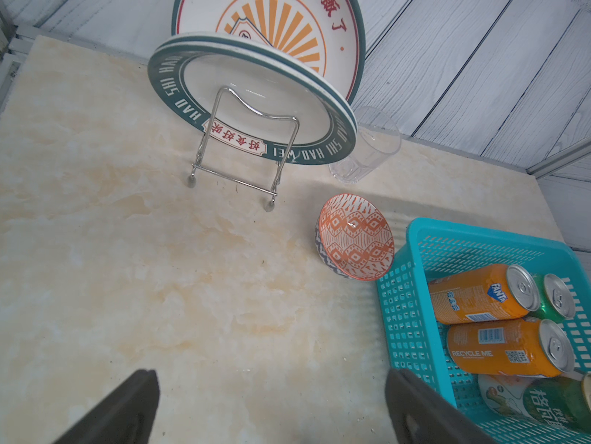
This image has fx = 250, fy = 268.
Query: Would the orange can @ (494, 292) be cut away before the middle if you cropped the photo bit by bit from its left side?
Result: no
Query: If this photo were rotated 180 degrees, would the turquoise basket @ (447, 248) end up right of centre?
Result: no
